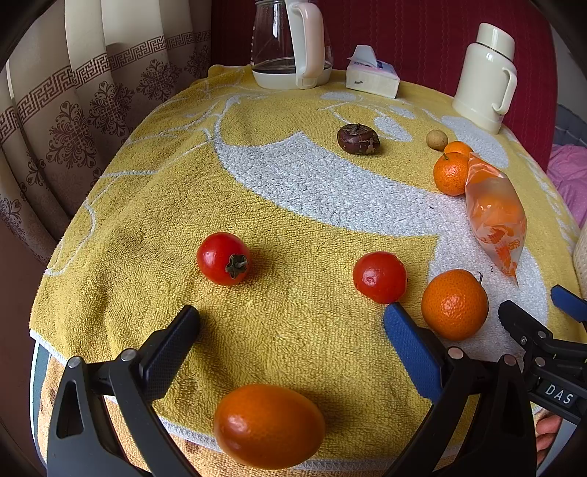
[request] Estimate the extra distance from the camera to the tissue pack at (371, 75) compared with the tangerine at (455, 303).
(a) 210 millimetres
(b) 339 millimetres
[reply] (a)
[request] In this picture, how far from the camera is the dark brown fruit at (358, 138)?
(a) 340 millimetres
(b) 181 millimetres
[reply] (b)
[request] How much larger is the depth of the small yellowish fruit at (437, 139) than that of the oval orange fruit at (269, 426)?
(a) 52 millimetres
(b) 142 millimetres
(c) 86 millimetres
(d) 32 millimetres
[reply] (b)
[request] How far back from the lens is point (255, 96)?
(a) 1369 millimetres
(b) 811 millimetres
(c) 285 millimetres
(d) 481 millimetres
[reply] (c)
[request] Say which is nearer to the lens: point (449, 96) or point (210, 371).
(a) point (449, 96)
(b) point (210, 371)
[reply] (b)
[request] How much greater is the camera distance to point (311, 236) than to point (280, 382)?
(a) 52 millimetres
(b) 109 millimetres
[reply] (a)
